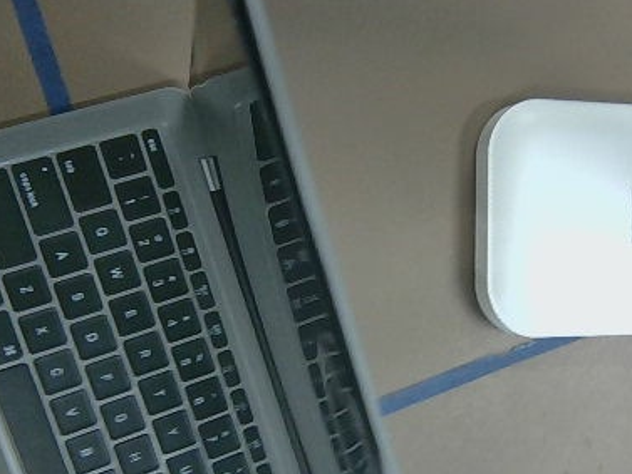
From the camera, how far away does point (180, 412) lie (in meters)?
0.358

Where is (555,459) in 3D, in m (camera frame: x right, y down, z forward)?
(0.129, 0.120, 0.407)

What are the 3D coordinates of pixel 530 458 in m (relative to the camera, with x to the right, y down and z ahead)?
(0.114, 0.118, 0.404)

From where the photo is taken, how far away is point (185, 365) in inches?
14.15

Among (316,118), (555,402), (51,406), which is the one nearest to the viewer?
(51,406)

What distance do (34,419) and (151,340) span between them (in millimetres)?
60

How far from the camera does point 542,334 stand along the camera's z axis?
1.279 ft

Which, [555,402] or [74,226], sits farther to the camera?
[555,402]

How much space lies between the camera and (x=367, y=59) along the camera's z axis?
386 millimetres

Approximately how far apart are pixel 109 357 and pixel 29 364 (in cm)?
3.4

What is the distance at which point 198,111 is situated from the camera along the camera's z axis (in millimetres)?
345

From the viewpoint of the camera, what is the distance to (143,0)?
36.2 centimetres

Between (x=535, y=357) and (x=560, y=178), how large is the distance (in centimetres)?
9.5

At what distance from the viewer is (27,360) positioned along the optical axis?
0.345m

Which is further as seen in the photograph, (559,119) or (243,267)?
(559,119)

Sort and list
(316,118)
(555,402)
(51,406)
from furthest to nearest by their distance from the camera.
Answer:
(555,402) > (316,118) > (51,406)

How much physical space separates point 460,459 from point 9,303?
0.755ft

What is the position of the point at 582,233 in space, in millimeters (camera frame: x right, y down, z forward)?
(136, -2, 392)

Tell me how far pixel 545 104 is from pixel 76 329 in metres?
0.250

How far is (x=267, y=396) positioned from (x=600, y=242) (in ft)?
0.611

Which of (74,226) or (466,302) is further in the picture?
(466,302)

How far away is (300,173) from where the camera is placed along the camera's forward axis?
0.520 ft

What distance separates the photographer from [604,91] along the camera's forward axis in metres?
0.416
